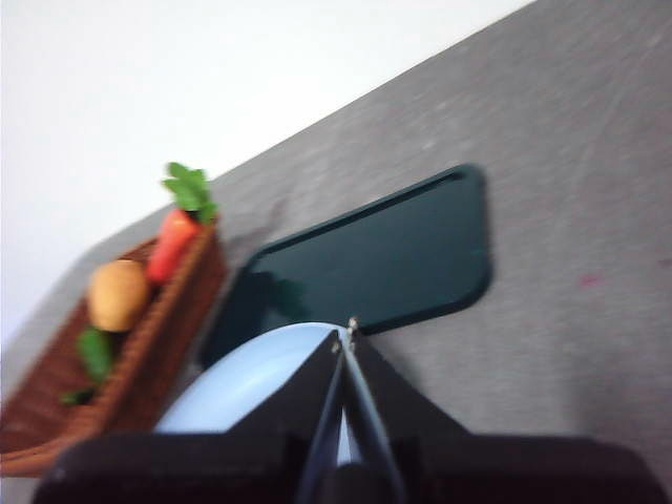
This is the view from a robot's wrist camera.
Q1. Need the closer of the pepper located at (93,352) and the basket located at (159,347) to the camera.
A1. basket

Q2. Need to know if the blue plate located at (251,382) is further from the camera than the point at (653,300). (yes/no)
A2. Yes

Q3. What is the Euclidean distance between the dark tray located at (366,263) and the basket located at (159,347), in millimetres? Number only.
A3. 183

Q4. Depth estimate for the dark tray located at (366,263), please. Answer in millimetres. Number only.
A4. 387

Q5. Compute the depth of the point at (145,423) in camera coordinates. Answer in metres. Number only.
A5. 0.375

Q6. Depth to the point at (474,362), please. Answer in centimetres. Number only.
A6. 26.6

